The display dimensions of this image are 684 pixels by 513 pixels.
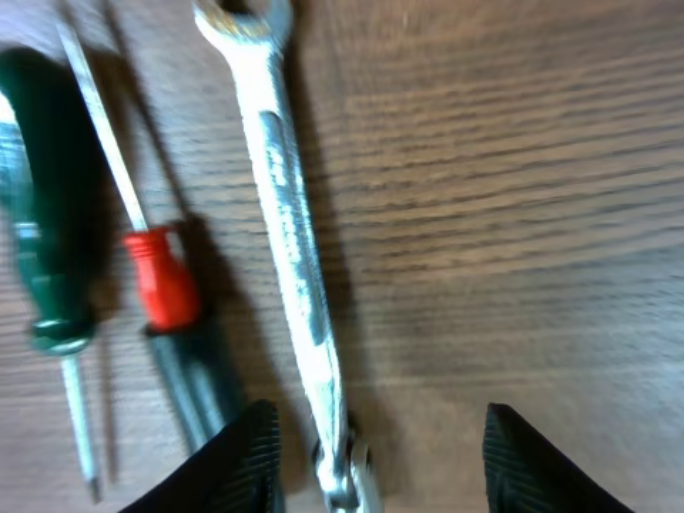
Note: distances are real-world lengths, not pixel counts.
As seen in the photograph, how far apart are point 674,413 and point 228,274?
4.78 inches

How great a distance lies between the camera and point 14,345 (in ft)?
0.489

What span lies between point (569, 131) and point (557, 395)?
0.067 meters

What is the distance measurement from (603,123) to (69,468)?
0.193 meters

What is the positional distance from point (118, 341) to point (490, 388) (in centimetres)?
10.7

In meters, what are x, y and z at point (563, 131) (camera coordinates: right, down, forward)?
(0.047, -0.027, 0.095)

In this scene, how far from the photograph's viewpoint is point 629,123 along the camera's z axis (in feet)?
0.300

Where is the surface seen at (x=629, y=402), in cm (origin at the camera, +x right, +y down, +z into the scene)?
(7.4, 3.8, 11.3)

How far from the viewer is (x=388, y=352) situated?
123mm

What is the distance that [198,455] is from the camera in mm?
70

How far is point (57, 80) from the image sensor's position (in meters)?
0.106

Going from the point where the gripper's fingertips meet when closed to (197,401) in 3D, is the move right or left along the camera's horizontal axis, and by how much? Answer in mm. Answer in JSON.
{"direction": "left", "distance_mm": 45}

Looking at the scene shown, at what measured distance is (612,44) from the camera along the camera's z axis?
88 mm

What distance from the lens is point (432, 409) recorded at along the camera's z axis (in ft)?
0.414

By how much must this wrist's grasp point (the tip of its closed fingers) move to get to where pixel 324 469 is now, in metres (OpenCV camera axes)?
(-0.012, 0.023, 0.030)

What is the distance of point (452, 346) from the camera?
118 mm

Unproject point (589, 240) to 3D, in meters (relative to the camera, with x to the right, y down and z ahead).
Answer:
(0.057, -0.004, 0.101)

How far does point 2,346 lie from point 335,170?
0.121 metres

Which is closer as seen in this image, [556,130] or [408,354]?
[556,130]

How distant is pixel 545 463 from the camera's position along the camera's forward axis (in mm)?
64

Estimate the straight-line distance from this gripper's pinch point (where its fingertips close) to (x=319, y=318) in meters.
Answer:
0.031

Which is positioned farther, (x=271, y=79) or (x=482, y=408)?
(x=482, y=408)

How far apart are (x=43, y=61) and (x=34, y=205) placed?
1.22 inches

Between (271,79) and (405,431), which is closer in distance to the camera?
(271,79)

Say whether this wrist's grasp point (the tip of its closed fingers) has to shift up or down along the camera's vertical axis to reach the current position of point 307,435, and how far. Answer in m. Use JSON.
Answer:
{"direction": "down", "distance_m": 0.019}
